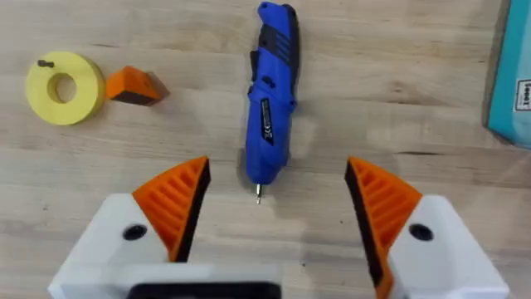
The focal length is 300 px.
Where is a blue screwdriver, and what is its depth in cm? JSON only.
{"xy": [275, 58], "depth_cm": 33.2}
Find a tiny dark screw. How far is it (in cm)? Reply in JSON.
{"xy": [43, 63], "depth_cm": 35.1}
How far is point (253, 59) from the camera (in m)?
0.347
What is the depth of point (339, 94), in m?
0.369
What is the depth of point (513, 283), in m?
0.375
